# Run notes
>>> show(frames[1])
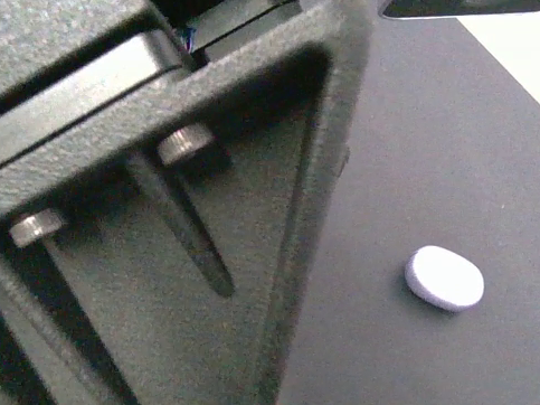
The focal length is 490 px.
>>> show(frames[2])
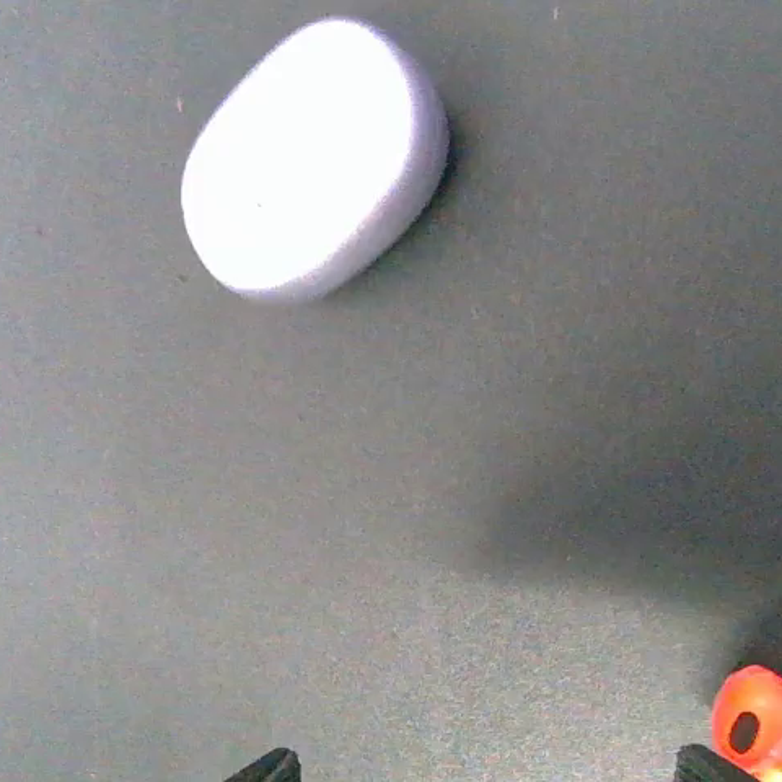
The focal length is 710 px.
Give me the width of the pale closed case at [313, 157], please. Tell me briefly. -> Roughly 0.062 m.
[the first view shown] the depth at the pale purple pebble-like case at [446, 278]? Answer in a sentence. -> The depth is 0.375 m.
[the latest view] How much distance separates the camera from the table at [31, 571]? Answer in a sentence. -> It's 0.217 m away.
